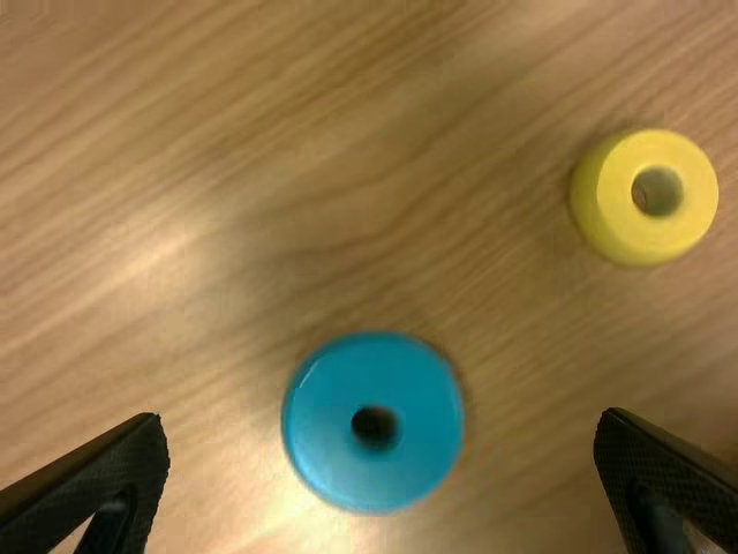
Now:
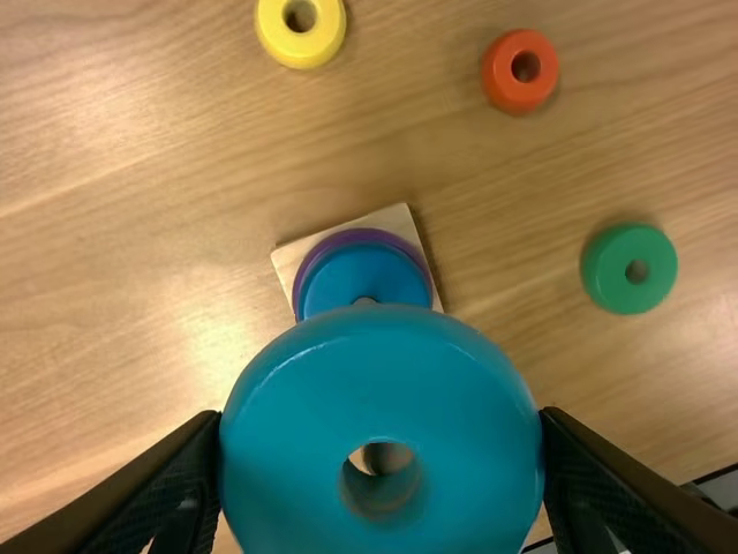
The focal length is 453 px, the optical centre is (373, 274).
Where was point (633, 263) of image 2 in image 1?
out of view
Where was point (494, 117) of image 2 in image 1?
out of view
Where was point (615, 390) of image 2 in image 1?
out of view
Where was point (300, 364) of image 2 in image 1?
moved
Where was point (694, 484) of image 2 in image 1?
out of view
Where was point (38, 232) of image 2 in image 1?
out of view
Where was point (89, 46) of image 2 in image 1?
[332, 284]
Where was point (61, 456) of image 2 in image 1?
out of view
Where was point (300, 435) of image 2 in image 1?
moved
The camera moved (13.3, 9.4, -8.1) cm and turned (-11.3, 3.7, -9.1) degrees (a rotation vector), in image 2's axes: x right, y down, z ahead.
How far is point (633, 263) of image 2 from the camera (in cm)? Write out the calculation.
Same point in image 1: out of view, so can't triangulate
Depth: about 28.2 cm
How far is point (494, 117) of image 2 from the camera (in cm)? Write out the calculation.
Same point in image 1: out of view, so can't triangulate
Depth: about 27.2 cm
